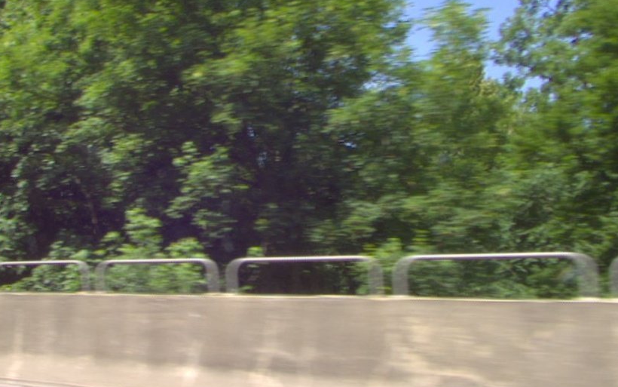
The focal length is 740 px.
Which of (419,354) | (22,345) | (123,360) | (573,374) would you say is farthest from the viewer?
(22,345)

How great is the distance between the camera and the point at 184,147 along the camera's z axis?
45.7 ft

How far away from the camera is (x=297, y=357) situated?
7.80 meters

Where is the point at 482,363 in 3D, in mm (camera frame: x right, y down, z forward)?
(1572, 1534, 7196)

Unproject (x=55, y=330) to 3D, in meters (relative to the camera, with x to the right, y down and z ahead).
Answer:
(-3.27, 1.68, 9.10)

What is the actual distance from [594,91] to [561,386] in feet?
42.4

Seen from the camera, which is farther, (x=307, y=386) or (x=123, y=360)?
(x=123, y=360)

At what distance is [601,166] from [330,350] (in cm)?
1506

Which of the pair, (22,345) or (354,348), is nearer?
(354,348)

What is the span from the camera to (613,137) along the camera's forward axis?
20.4 m

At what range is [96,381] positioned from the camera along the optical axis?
859 cm

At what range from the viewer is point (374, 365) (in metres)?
7.51

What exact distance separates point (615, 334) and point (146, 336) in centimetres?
480

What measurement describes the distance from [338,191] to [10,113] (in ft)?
32.3

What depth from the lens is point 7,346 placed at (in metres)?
9.36

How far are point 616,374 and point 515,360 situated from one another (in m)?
0.78

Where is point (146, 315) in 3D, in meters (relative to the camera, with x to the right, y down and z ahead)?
(-1.93, 1.39, 8.59)

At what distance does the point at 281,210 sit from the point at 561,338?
7.35 m

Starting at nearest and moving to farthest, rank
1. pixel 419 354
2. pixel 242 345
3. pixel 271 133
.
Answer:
1. pixel 419 354
2. pixel 242 345
3. pixel 271 133

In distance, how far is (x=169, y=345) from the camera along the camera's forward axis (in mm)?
8410

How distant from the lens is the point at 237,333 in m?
8.11

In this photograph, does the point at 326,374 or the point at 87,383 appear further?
the point at 87,383

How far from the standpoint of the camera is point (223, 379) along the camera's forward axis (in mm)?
8072
